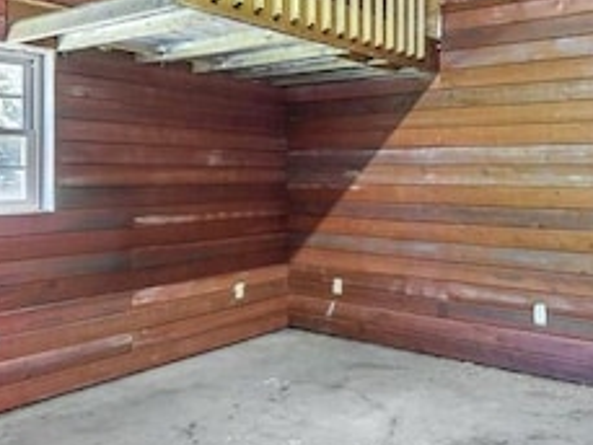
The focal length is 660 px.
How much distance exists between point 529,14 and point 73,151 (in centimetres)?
289

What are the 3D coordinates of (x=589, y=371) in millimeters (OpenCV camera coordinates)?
(1751, 879, 3820)

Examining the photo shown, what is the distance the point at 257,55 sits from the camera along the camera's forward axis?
3954mm

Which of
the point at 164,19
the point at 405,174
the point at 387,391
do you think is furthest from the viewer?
the point at 405,174

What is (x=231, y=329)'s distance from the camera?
5087 millimetres

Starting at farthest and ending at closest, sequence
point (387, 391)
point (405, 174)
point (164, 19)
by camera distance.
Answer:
1. point (405, 174)
2. point (387, 391)
3. point (164, 19)

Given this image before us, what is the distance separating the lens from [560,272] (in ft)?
12.8

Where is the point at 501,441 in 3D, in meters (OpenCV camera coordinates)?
(0.98, 1.02, 3.10)

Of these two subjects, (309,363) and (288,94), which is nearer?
(309,363)

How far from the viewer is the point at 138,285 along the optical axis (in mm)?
4493

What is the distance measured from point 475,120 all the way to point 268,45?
4.92ft

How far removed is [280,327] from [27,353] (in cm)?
200

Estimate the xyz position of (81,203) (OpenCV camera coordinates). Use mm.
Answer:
(-1232, -137, 4182)

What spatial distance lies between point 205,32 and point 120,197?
1414mm

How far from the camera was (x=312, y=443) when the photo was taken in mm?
3217

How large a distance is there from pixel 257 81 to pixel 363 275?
1683mm

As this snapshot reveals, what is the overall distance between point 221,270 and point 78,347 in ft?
3.77

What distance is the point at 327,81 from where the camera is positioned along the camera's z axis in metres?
4.95

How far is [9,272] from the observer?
389 cm

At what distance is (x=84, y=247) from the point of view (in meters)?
4.22

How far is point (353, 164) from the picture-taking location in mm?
4952

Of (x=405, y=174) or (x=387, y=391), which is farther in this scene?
(x=405, y=174)
